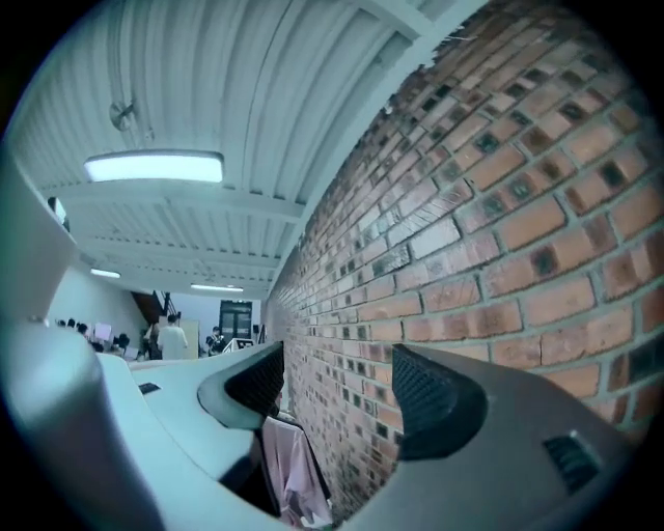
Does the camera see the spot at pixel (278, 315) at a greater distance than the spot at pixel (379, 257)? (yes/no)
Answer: yes
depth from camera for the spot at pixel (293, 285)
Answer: about 1.42 metres
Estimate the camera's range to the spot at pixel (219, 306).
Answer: about 4.99 metres
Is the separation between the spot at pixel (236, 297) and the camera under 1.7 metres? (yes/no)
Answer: no
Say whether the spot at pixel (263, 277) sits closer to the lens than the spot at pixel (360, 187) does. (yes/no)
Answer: no
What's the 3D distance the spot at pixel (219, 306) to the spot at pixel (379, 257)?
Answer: about 6.53 metres
